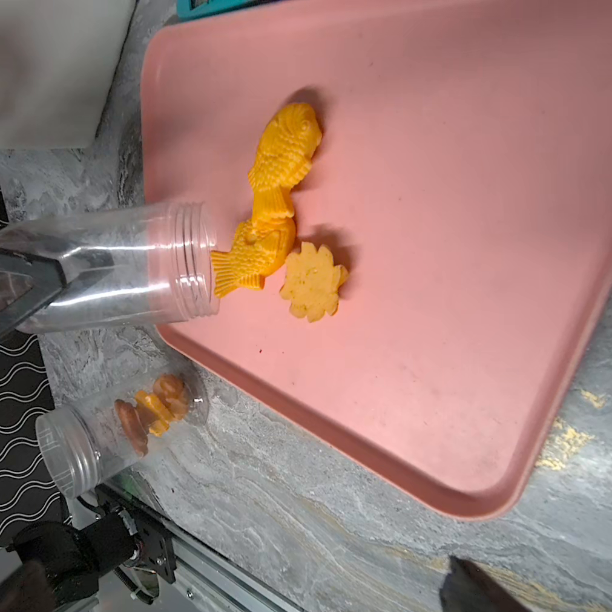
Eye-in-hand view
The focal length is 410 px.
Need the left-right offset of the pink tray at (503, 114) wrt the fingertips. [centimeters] Right 10.1 cm
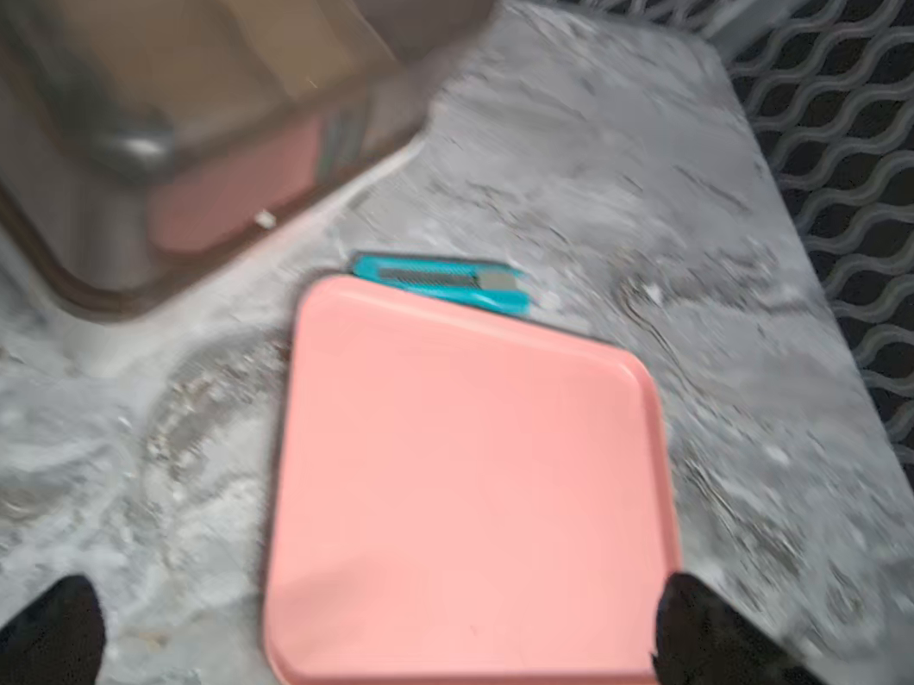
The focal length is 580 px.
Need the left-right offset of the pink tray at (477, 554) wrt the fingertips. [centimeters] Right 6.0 cm
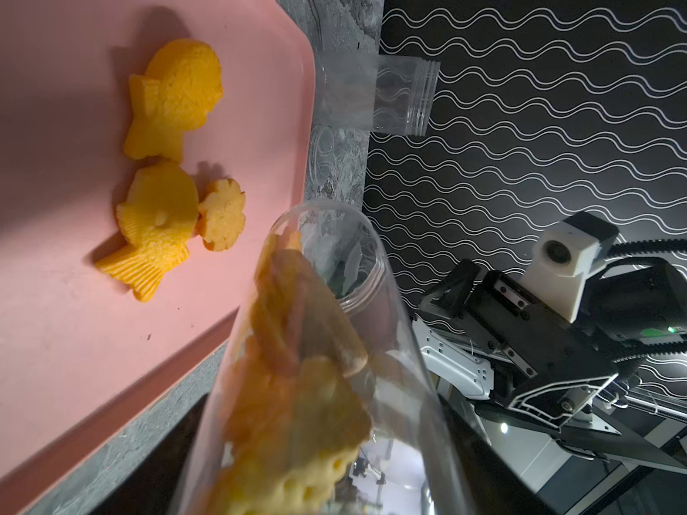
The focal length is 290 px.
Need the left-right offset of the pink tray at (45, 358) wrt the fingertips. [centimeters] Left 10.8 cm
